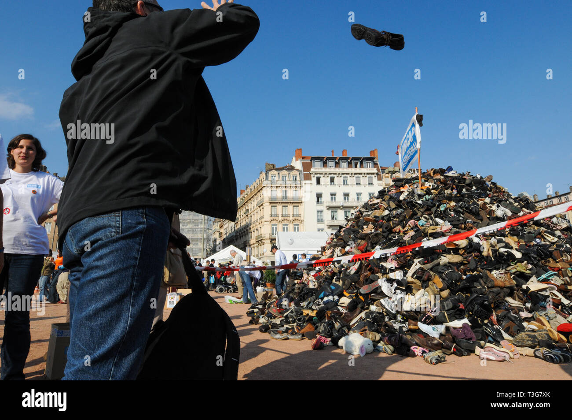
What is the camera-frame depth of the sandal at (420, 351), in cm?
464.8
